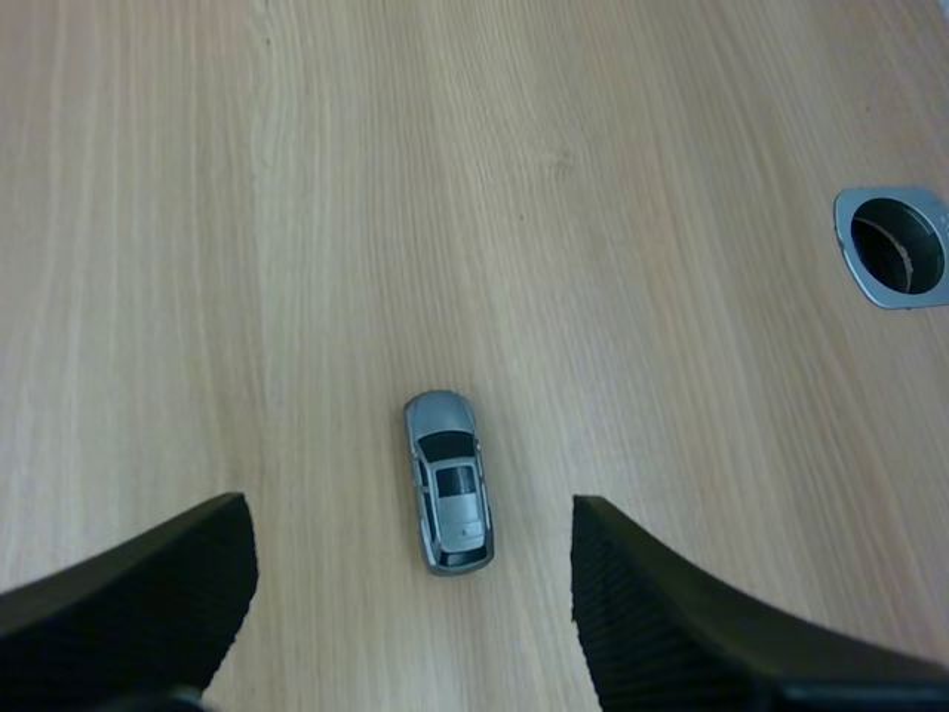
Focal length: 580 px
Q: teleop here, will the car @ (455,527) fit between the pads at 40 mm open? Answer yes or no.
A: Yes
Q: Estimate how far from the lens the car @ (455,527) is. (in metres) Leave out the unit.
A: 0.201
